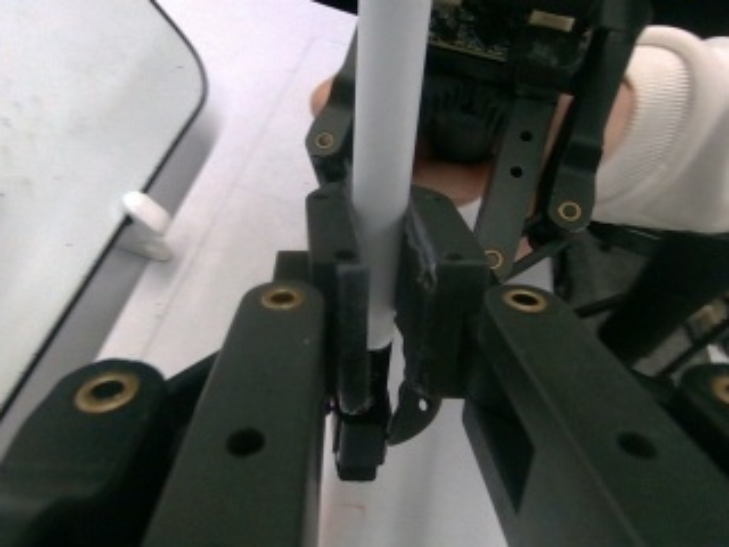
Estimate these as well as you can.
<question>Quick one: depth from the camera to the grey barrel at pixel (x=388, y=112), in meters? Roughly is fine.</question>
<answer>That's 0.09 m.</answer>
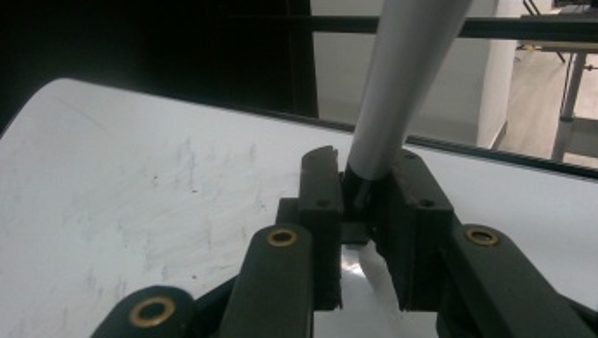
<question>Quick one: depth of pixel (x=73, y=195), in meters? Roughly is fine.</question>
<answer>That's 0.20 m.</answer>
